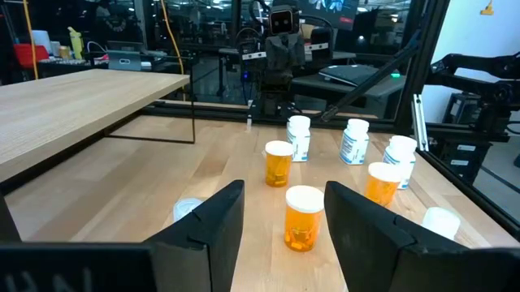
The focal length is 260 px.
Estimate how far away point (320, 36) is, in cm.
52.3
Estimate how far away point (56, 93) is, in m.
0.337
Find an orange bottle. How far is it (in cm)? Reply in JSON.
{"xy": [304, 217], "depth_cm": 29.0}
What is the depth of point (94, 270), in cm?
3.5
